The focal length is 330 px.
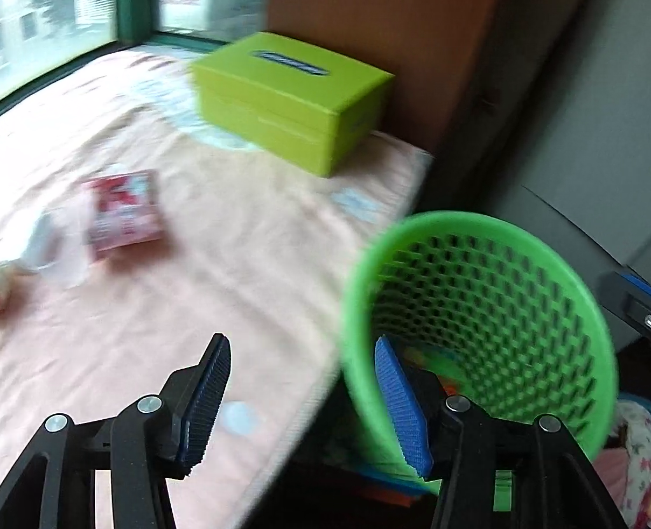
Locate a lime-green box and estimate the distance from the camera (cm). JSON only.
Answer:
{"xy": [291, 97], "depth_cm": 29.6}

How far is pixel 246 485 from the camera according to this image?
173 millimetres

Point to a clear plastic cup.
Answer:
(54,247)

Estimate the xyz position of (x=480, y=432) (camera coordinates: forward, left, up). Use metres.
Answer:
(0.066, -0.038, -0.040)

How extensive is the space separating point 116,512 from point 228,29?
1146mm

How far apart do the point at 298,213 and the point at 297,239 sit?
0.032 meters

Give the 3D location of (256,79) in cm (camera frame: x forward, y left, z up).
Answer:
(30.8, 7.1, 19.6)

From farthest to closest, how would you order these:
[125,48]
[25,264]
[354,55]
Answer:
1. [125,48]
2. [354,55]
3. [25,264]

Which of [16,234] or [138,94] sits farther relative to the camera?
[138,94]

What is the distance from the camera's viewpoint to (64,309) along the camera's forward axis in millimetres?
210

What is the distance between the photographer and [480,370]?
1.341 ft

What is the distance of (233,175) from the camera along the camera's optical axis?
33.6cm

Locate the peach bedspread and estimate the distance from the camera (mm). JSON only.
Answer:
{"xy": [204, 280], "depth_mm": 256}

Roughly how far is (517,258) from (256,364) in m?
0.283

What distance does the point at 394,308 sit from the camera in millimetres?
363

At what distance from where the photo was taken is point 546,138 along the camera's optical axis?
20.35 inches

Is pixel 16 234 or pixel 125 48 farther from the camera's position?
pixel 125 48

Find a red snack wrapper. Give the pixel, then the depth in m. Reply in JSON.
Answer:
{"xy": [124, 210], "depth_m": 0.260}

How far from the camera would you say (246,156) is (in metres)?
0.359

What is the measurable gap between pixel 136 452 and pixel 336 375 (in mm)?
188

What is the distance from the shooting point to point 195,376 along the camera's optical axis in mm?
86

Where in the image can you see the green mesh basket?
[463,220]
